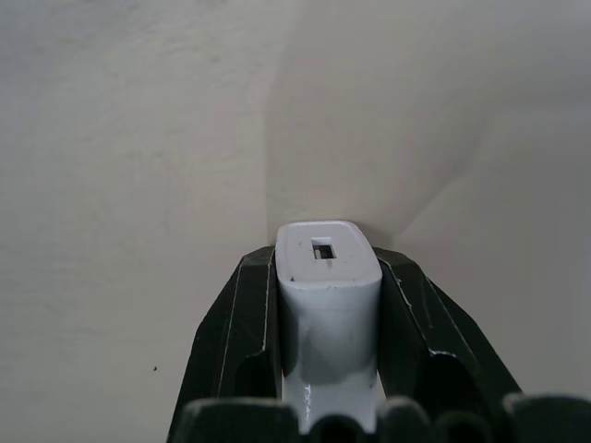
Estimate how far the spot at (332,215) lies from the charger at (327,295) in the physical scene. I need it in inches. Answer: 1.3 inches
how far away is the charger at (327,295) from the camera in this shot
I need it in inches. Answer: 2.8 inches
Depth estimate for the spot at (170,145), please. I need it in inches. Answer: 3.6 inches
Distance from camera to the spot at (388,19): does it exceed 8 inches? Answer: No
